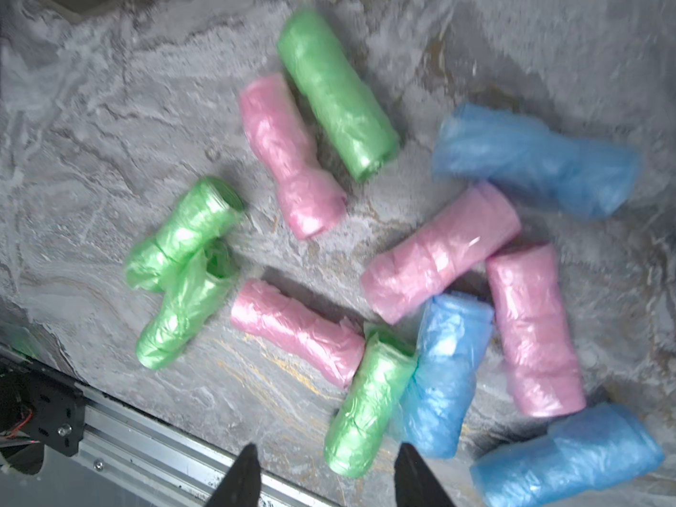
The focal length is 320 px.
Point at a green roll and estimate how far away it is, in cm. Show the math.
Position in the image: (351, 116)
Opposite edges: (311, 107), (359, 78)
Span in pixels = √((359 − 311)² + (107 − 78)²) = 56 px
Actual span ≈ 3.5 cm
Depth = focal length × actual span / span in pixels = 320 × 3.5 / 56 = 20.0 cm
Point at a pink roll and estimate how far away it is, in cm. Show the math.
Position in the image: (310, 194)
Opposite edges: (268, 167), (315, 142)
Span in pixels = √((315 − 268)² + (167 − 142)²) = 53 px
Actual span ≈ 3.7 cm
Depth = focal length × actual span / span in pixels = 320 × 3.7 / 53 = 22.3 cm
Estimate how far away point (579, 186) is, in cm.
17.4
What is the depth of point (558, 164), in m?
0.175
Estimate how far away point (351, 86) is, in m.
0.206
